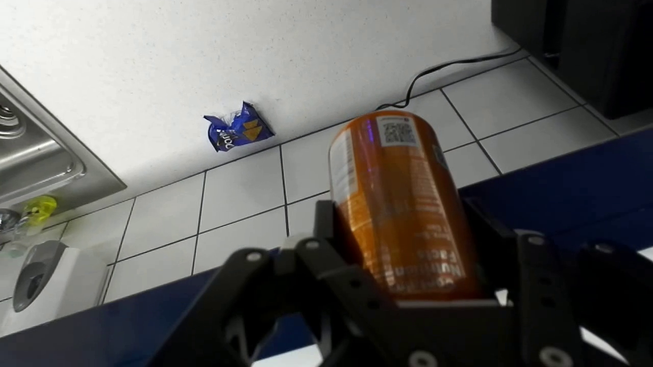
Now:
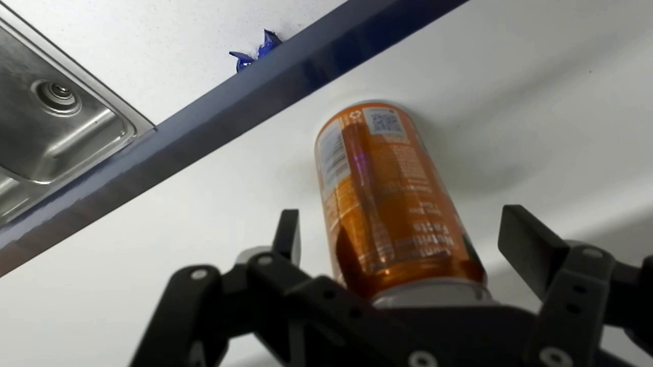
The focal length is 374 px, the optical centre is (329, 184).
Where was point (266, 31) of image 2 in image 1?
[244, 103]
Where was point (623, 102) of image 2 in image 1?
hidden
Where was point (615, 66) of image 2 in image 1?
hidden
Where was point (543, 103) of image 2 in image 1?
hidden
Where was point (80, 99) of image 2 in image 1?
[25, 123]
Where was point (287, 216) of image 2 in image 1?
on the gripper
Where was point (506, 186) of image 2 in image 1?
out of view
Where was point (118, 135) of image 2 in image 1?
[63, 171]
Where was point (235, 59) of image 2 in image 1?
[208, 123]
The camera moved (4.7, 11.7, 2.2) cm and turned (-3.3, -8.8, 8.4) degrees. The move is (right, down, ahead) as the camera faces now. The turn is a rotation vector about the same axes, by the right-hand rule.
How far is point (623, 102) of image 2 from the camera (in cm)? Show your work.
Same point in image 1: hidden, so can't triangulate
Depth by eye ≈ 20.7 cm
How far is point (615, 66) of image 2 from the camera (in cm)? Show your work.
Same point in image 1: hidden, so can't triangulate
Depth by eye ≈ 19.1 cm
